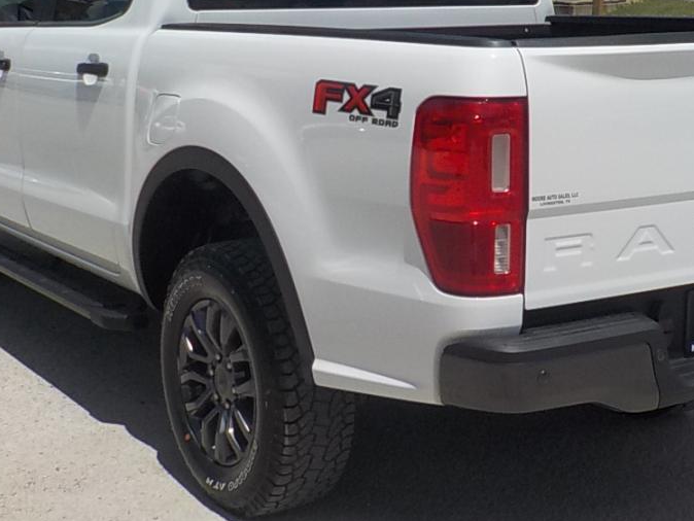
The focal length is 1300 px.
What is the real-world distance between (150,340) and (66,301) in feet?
3.93

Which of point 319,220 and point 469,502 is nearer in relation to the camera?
point 319,220

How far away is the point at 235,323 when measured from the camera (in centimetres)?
387

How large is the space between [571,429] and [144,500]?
162 centimetres

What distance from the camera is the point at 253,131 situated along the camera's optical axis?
3647mm

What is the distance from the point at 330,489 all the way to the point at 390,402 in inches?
45.4

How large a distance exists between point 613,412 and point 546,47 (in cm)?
223

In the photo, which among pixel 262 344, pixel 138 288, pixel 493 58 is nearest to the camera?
pixel 493 58

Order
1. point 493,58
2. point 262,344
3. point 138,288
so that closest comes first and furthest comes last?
1. point 493,58
2. point 262,344
3. point 138,288

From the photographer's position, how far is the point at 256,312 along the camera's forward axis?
3722 millimetres

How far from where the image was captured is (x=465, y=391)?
10.4ft

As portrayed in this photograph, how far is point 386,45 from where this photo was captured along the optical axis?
3233 millimetres

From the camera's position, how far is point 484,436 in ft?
15.6

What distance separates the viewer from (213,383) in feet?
13.4

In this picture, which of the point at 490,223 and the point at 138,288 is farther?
the point at 138,288

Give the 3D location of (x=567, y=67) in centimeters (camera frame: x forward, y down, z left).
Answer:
(315, -47, -54)

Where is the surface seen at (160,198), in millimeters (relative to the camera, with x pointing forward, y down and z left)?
(4219, -203, 605)

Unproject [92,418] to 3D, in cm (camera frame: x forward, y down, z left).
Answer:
(490, 59, 95)

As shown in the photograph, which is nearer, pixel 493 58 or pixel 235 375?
pixel 493 58

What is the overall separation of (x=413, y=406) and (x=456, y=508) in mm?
924

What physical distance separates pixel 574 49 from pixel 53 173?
2.43m

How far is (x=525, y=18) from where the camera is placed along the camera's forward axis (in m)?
5.21

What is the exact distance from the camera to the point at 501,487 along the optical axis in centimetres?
430
